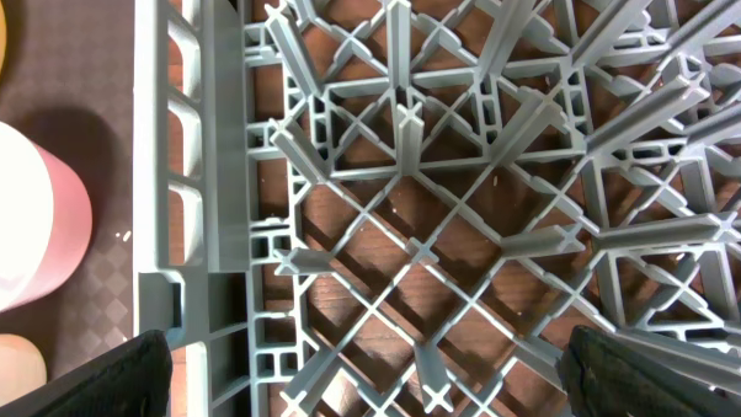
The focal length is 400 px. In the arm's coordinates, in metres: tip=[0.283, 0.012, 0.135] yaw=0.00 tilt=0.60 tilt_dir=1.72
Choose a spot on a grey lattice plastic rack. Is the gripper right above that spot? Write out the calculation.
Grey lattice plastic rack: at (409, 143)
Going straight down, the gripper lands at: (383, 319)
Error right in the image ≈ 0.014 m
Error up in the image ≈ 0.082 m
Image right, in the arm's axes = (cos(yaw), sin(yaw)) = (cos(0.00), sin(0.00)) = (1.000, 0.000)
Image up, in the arm's axes = (-sin(yaw), cos(yaw)) = (0.000, 1.000)
Move = error right × image right + error up × image up = 0.014 × (1.000, 0.000) + 0.082 × (0.000, 1.000) = (0.014, 0.082) m
New position = tip + move = (0.283, 0.012) + (0.014, 0.082) = (0.297, 0.094) m
Distance to move = √(0.014² + 0.082²) = 0.083 m
Lined up (within 0.02 m)? 0.083 ≥ 0.02, so no
